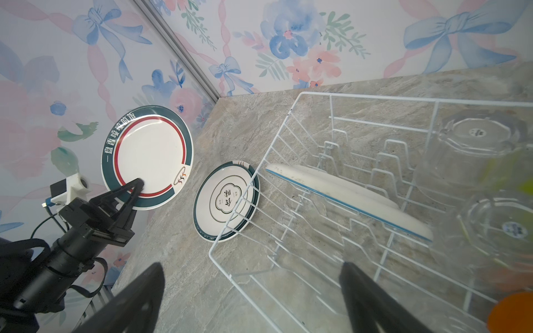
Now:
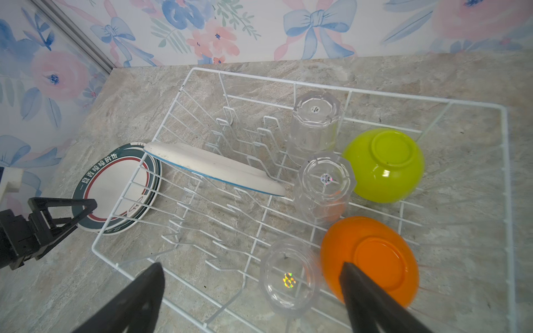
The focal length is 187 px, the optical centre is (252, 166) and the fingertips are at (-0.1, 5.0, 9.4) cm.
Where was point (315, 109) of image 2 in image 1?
[477, 132]
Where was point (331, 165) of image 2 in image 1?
[522, 211]
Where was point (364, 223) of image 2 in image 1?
out of view
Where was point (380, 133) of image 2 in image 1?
out of view
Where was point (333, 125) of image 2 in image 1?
[514, 154]
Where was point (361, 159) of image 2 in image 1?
out of view
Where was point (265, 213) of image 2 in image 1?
[384, 255]
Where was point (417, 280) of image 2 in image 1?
out of view
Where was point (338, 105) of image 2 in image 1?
[523, 128]
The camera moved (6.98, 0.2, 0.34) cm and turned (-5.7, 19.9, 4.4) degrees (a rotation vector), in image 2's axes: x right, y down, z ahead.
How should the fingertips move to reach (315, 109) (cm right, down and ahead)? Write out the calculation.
In image 1: (477, 132)
Lens distortion: small
With the camera's turn undone = (477, 132) rotated by (5.7, -19.9, -4.4) degrees = (362, 113)
Shift in x = 362 - 315 = 47 px
Pixels from centre = 362 - 252 = 110 px
Depth = (focal length × move right - pixels from centre × move ahead) / shift = (187 × 6.98 - 110 × 0.34) / 47 = (1305.26 - 37.4) / 47 = 1267.86 / 47 = 27.0 cm
Right of the camera ≈ 9.1 cm
Down from the camera ≈ -7.8 cm
Offset = (right, down, depth) - fingertips = (9.1, -7.8, 27.0) - (-0.1, 5.0, 9.4) = (9.2, -12.8, 17.6) cm
Between the fingers? no
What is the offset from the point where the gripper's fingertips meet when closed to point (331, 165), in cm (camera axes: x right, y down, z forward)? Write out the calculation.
In image 1: (522, 211)
Lens distortion: small
With the camera's turn undone = (522, 211) rotated by (5.7, -19.9, -4.4) degrees = (384, 169)
Shift in x = 384 - 331 = 53 px
Pixels from centre = 384 - 252 = 132 px
Depth = (focal length × move right - pixels from centre × move ahead) / shift = (187 × 6.98 - 132 × 0.34) / 53 = (1305.26 - 44.88) / 53 = 1260.38 / 53 = 23.8 cm
Right of the camera = (x - centre x) × depth / focal length = (331 - 252) × 23.8 / 187 = 10.1 cm
Down from the camera = (y - centre y) × depth / focal length = (165 - 166) × 23.8 / 187 = -0.1 cm
Offset = (right, down, depth) - fingertips = (10.1, -0.1, 23.8) - (-0.1, 5.0, 9.4) = (10.2, -5.1, 14.4) cm
Between the fingers? no
